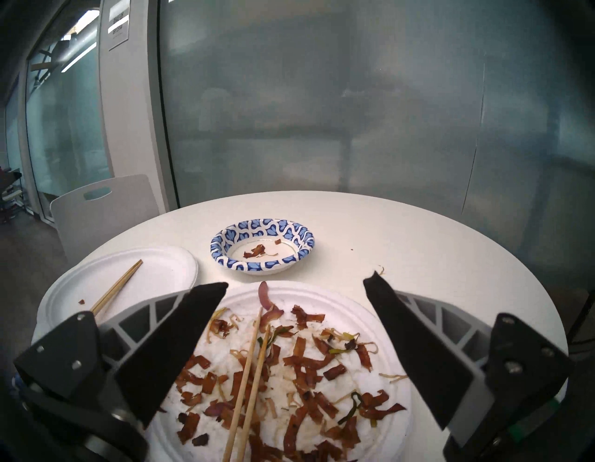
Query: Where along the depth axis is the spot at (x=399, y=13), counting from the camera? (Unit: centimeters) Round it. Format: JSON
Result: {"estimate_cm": 59}
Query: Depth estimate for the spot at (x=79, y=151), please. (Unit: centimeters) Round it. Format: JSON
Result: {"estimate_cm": 156}
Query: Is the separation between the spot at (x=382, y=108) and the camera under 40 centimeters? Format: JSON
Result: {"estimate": false}
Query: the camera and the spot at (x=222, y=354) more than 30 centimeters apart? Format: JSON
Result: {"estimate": false}
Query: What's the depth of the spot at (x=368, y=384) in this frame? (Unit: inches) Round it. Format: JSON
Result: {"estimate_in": 8}
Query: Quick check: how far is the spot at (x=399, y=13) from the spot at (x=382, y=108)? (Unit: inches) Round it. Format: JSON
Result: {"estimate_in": 13}
